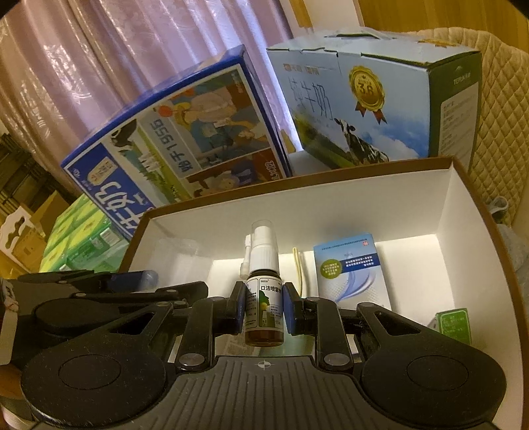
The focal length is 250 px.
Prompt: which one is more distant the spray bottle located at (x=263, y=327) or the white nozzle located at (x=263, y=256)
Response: the white nozzle

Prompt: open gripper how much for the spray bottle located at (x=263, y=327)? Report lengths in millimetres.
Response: 20 mm

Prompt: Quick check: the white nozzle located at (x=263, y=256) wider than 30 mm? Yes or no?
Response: no

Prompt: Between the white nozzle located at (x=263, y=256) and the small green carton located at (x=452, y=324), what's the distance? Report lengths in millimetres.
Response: 159 mm

